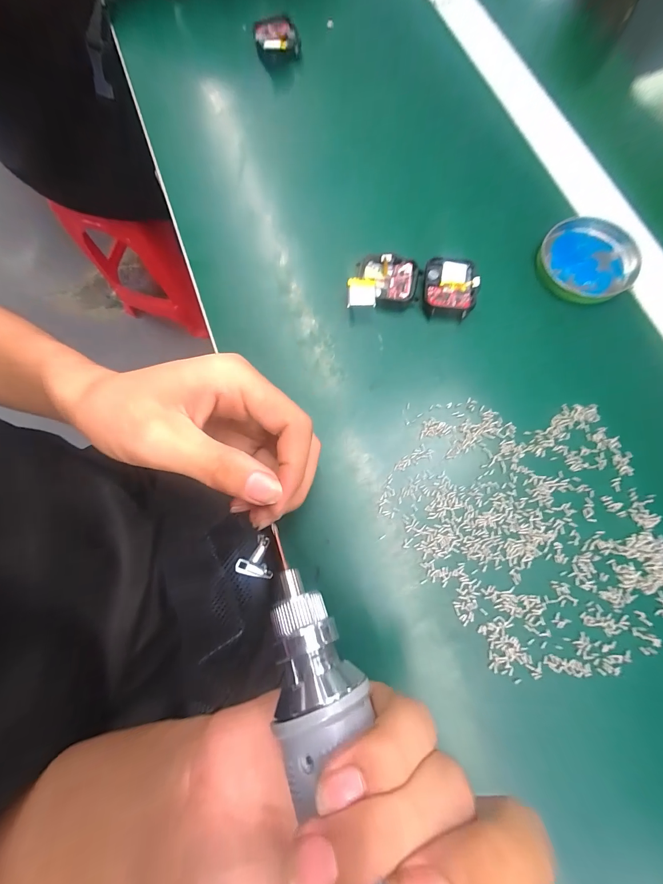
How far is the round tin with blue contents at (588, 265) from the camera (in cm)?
24.1
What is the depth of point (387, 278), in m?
0.231
